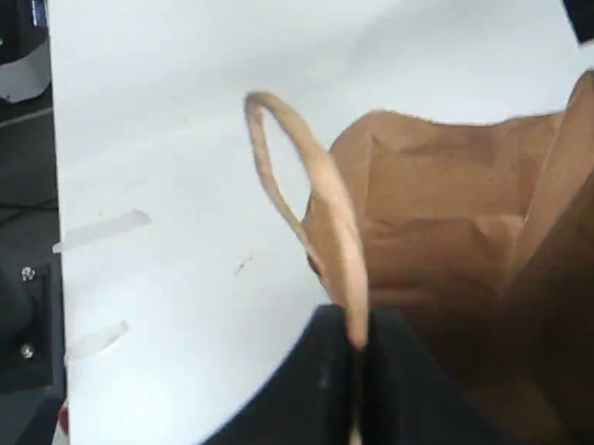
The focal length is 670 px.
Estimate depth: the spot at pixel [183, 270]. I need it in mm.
About 559 mm from the camera.
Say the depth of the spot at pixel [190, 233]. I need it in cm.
58.2 cm.
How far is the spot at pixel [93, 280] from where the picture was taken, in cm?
Its depth is about 56.7 cm.
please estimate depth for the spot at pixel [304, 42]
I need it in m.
The spot at pixel [304, 42] sits about 0.732 m away.
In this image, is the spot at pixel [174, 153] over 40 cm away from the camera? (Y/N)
Y
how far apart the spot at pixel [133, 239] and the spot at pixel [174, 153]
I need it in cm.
Straight line: 10.2 cm.
